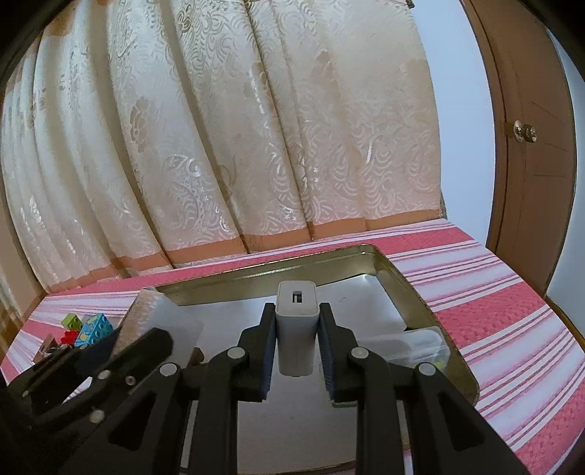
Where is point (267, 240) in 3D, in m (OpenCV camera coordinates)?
(-0.045, -0.018, 0.373)

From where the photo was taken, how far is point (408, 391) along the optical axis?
0.06 m

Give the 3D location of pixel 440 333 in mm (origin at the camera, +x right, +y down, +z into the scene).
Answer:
(90, 50, 111)

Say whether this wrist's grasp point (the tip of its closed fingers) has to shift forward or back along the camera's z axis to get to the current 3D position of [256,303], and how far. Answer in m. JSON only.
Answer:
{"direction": "forward", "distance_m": 0.124}

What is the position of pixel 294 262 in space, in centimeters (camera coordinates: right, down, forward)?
(-0.1, 1.1, 24.8)

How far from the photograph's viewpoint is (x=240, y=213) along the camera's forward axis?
1.161ft

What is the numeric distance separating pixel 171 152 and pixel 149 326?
0.911 feet

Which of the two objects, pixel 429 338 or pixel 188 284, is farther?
pixel 188 284

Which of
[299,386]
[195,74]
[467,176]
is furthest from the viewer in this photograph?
[467,176]

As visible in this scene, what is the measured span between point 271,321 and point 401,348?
0.07m

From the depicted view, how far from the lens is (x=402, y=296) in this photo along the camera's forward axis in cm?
18.5

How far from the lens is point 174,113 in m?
0.24

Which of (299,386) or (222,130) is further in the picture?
(222,130)

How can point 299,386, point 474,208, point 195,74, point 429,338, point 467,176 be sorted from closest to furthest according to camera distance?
1. point 429,338
2. point 299,386
3. point 195,74
4. point 467,176
5. point 474,208

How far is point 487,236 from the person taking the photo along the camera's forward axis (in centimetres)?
46.4

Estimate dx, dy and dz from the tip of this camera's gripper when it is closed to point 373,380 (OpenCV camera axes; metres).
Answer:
(0.025, 0.007, -0.066)

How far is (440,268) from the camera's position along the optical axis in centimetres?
25.3

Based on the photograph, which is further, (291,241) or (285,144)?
(291,241)

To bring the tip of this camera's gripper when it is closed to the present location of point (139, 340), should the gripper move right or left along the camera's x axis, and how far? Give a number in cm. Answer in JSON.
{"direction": "left", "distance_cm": 8.3}

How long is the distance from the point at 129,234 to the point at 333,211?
37.0 centimetres

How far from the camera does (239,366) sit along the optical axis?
0.239 feet

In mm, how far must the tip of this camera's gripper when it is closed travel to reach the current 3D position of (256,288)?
134

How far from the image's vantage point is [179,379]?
63mm

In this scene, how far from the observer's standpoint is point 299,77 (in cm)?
22.2

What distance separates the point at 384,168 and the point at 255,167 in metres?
0.20

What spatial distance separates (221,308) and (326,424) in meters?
0.18

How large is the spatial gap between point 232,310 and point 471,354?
256 mm
